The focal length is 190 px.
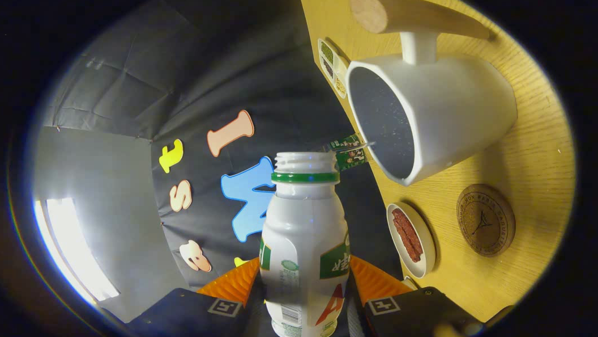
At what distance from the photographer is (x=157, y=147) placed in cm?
98.3

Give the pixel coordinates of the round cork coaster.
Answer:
(485, 220)

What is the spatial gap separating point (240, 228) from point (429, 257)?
29.62 inches

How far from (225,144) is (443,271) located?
94.7cm

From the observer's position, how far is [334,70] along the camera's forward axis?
38.2cm

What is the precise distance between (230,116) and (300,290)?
36.09 inches

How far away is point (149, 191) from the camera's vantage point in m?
0.99

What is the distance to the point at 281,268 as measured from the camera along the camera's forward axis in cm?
9.0

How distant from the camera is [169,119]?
90.7 cm

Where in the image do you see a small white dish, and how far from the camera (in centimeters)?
[415, 254], 28.8 centimeters

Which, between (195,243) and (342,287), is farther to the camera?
(195,243)

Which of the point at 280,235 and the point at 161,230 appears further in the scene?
the point at 161,230

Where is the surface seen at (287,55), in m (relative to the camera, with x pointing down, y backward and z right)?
(-0.628, -0.744, -0.064)

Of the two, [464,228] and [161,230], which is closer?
[464,228]

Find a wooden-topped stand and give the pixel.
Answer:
(410, 18)

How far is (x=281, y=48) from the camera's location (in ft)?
2.35

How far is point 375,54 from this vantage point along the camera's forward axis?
202mm

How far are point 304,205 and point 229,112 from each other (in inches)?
35.58

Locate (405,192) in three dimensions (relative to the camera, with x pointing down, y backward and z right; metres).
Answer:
(0.052, -0.331, 0.215)

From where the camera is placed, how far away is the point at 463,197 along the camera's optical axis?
14.1 centimetres

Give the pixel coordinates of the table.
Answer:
[529, 157]

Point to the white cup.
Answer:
[439,112]

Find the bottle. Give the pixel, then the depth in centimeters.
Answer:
(304,248), 8.7 centimeters
